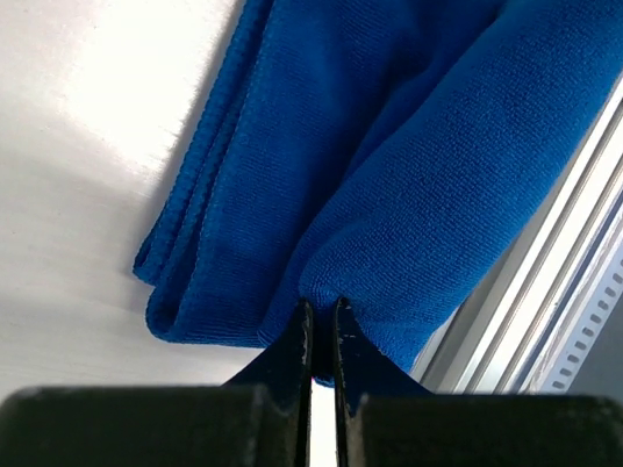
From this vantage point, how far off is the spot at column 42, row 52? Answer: 11.9 centimetres
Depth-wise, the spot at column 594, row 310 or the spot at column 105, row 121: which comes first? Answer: the spot at column 105, row 121
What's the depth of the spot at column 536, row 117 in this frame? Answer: 13.4 centimetres
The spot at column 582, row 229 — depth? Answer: 27.7 centimetres
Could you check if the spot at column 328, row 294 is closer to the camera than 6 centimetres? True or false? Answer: false
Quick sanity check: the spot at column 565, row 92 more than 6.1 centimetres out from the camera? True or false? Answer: true
